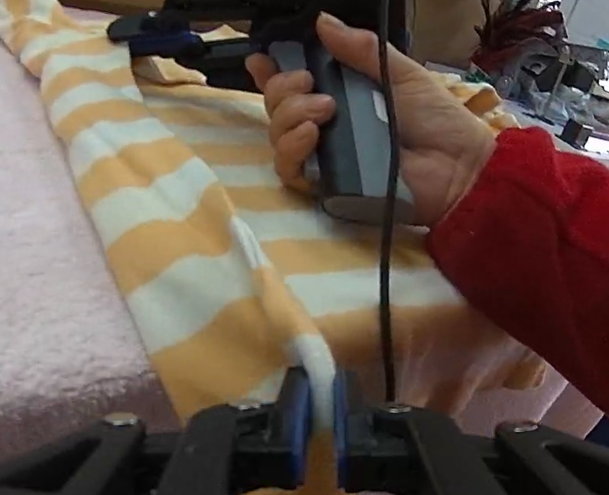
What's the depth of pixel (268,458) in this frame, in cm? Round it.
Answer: The camera is 9 cm from pixel (268,458).
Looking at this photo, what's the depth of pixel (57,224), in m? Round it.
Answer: About 0.22 m.
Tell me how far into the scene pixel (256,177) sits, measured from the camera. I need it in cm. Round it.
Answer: I'd estimate 29 cm.
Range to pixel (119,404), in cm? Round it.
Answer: The depth is 17 cm.
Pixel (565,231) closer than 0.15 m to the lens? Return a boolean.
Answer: false
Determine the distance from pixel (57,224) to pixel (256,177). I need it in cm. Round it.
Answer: I'd say 11 cm.
